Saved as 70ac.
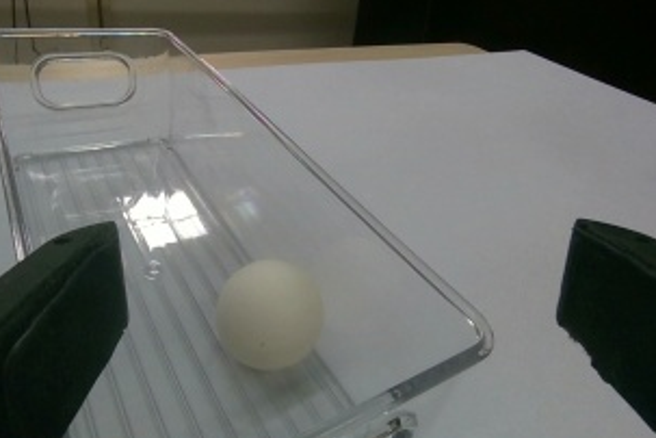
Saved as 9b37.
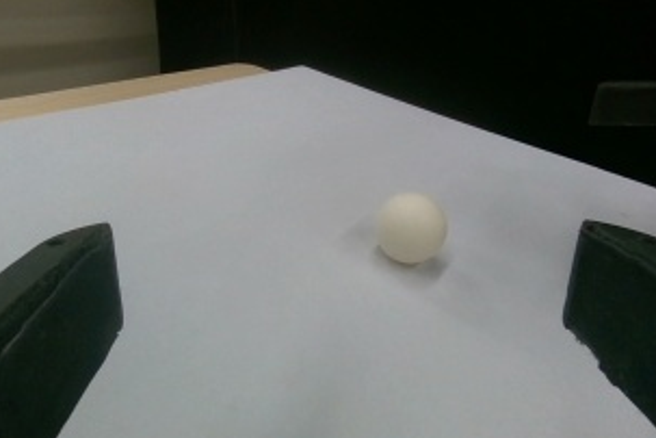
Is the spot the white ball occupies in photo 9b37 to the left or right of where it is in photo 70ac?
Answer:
right
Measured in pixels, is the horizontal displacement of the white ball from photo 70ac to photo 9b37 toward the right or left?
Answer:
right
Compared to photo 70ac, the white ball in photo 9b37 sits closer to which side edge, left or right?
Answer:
right
